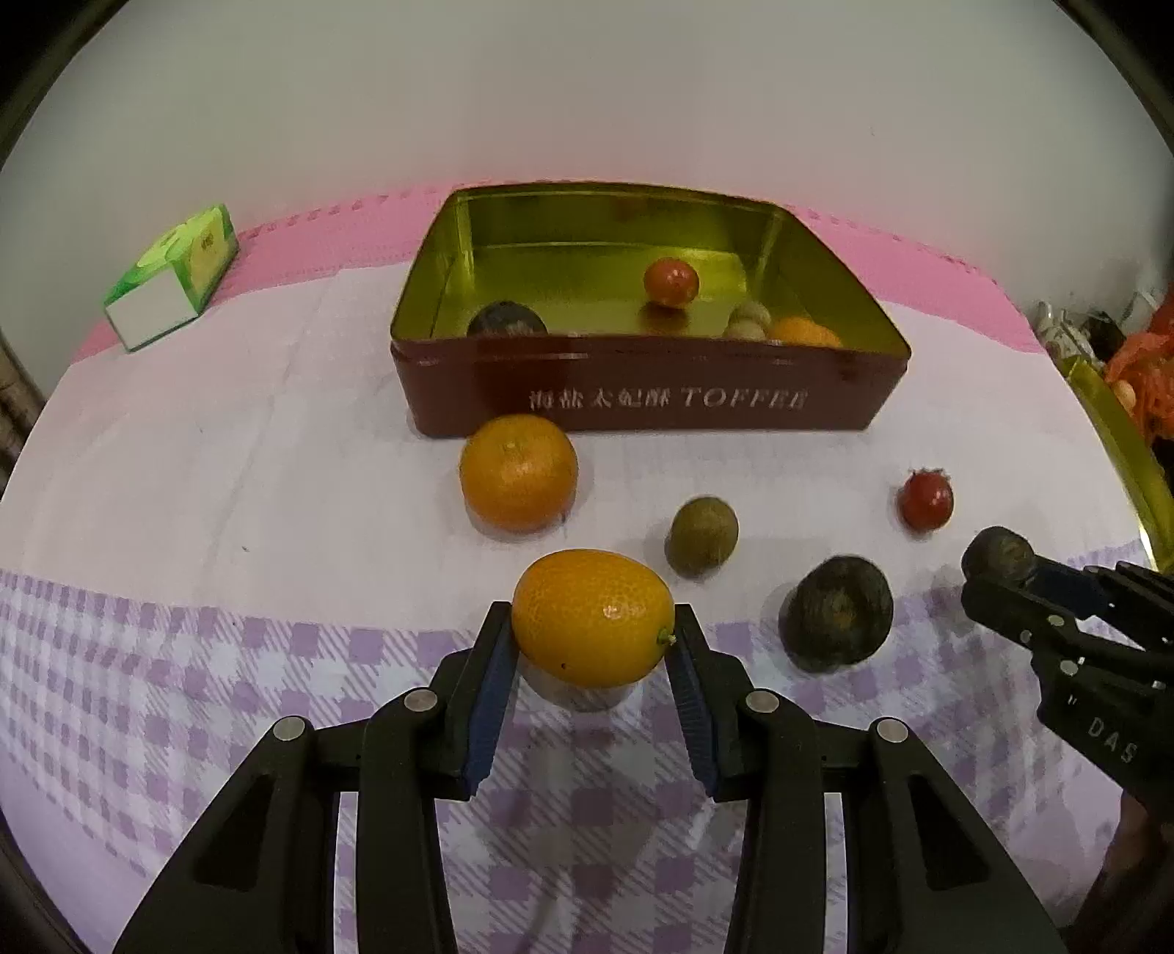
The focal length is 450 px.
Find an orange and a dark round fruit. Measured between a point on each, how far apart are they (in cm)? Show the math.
Orange: pixel (593, 614), depth: about 9.7 cm
Dark round fruit: pixel (837, 617), depth: about 12.7 cm
Difference in the image plane: about 8.1 cm
Depth difference = 12.7 - 9.7 = 3.0 cm
Straight-line distance = sqrt(difference in the image plane^2 + depth difference^2) = sqrt(8.1^2 + 3.0^2) = 8.6 cm
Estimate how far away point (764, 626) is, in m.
0.146
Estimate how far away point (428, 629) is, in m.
0.139
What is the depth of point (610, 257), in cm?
27.2
